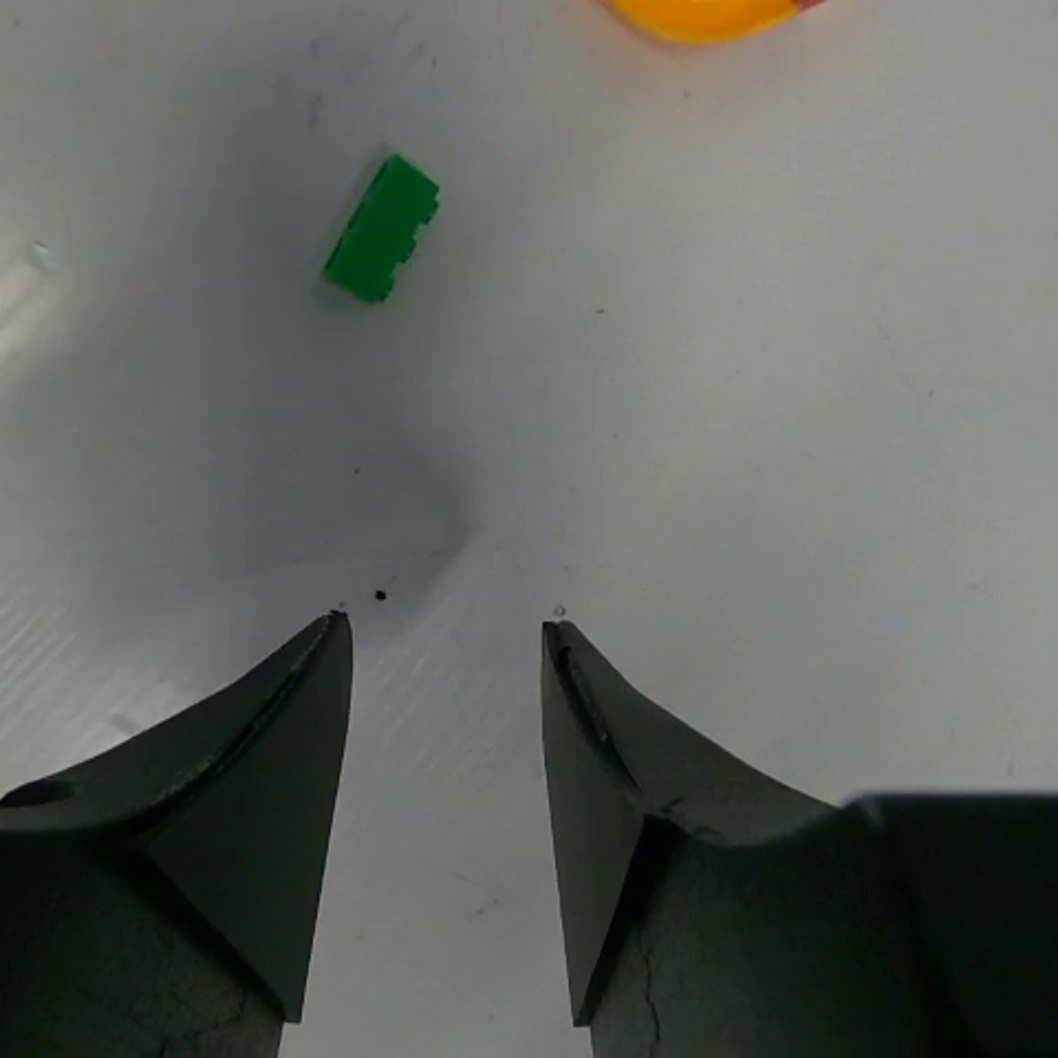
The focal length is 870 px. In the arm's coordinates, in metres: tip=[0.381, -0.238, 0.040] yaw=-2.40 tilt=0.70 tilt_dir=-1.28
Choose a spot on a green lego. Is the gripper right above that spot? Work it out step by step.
Green lego: at (395, 210)
Going straight down, the gripper lands at: (402, 588)
Error right in the picture: about -0.002 m
Error up in the picture: about 0.071 m
Picture right, in the arm's axes = (cos(yaw), sin(yaw)) = (cos(-2.40), sin(-2.40)) = (-0.737, -0.675)
Picture up, in the arm's axes = (-sin(yaw), cos(yaw)) = (0.675, -0.737)
Move = error right * picture right + error up * picture up = -0.002 * (-0.737, -0.675) + 0.071 * (0.675, -0.737) = (0.049, -0.051) m
New position = tip + move = (0.381, -0.238) + (0.049, -0.051) = (0.430, -0.289) m
Distance to move = sqrt(0.049^2 + (-0.051)^2) = 0.071 m
Lined up (within 0.02 m)? 0.071 >= 0.02, so no
